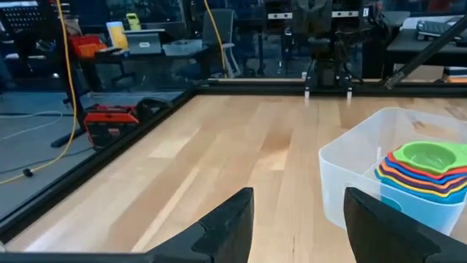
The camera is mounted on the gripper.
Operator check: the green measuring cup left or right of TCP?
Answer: Right
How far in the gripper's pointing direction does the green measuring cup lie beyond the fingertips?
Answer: 180 mm
